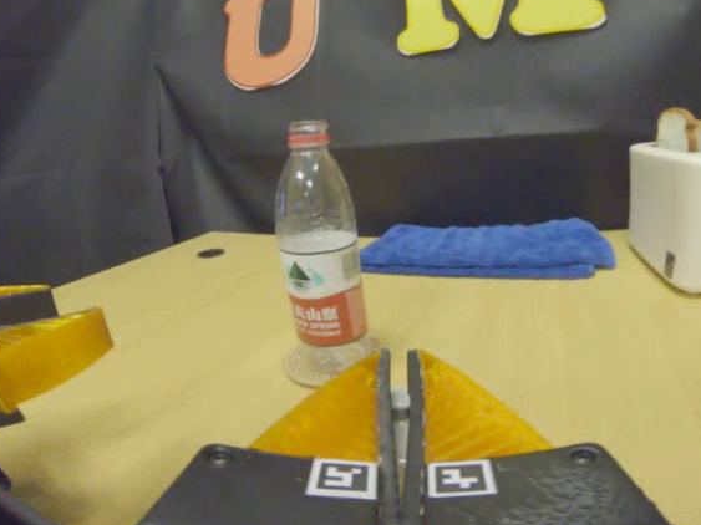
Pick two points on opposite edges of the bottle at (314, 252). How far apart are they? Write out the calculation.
Real size: about 6.0 cm
Opposite edges: (281, 255), (358, 250)
Size in pixels = sqrt((358 - 281)^2 + (255 - 250)^2) = 77 px
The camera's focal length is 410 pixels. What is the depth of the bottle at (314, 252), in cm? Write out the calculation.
Depth = focal length * real size / size in pixels = 410 * 6.0 / 77 = 31.9 cm
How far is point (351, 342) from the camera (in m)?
0.319
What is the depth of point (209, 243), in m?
0.857
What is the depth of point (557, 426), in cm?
22.4
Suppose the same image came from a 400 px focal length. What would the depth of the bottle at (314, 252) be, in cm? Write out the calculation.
Depth = focal length * real size / size in pixels = 400 * 6.0 / 77 = 31.2 cm
